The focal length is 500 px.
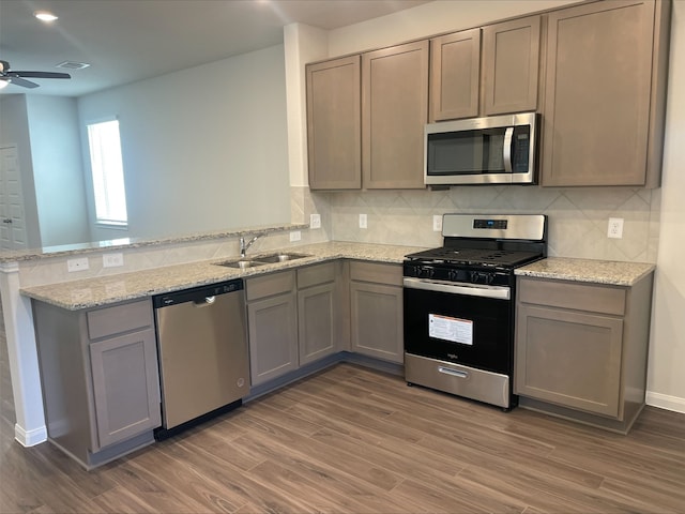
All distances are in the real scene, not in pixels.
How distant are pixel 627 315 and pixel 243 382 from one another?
2221mm

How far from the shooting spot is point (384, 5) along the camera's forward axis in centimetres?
371

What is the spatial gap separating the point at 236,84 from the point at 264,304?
2.90 meters

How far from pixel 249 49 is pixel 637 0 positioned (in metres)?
3.41

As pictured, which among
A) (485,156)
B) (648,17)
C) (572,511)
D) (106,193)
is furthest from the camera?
(106,193)

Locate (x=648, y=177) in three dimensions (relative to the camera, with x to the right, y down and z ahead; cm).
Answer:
(163, -42, 264)

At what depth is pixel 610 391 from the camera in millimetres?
2648

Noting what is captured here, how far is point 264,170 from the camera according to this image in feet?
16.3

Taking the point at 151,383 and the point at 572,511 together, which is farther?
the point at 151,383

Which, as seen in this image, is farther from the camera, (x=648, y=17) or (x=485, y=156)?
(x=485, y=156)

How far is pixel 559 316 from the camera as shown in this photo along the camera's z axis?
2.76 metres

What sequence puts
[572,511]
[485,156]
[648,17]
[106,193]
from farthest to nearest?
[106,193], [485,156], [648,17], [572,511]

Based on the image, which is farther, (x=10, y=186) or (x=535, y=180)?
(x=10, y=186)

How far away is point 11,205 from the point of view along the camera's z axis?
7.66 m

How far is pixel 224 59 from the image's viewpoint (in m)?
5.20

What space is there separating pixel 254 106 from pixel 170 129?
1541 millimetres

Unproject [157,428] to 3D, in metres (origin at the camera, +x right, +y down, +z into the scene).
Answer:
(-1.04, 0.96, 2.78)

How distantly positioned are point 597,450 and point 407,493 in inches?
42.3

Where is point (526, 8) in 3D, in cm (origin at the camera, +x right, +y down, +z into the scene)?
(118, -160, 320)

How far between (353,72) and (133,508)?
3.16 metres

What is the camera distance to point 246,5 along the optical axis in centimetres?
362

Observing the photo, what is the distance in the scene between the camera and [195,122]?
5641 millimetres

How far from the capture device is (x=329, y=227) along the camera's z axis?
177 inches
